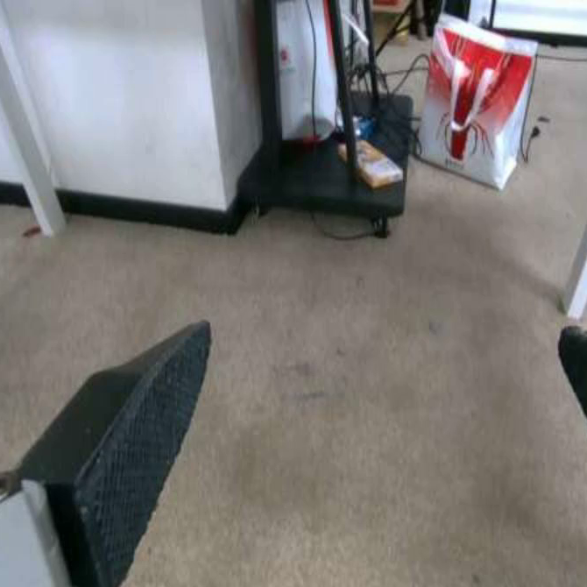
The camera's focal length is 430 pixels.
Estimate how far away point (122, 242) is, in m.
1.012
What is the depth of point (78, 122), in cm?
97.0
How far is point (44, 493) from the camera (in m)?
0.063
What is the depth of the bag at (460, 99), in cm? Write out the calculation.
True size ≈ 28.2 cm
Opposite edges: (425, 94), (525, 110)
Size in the image = √((525 - 425)² + (110 - 94)²) = 101 px
Distance from the camera = focal length × true size / size in the image = 430 × 28.2 / 101 = 120.1 cm
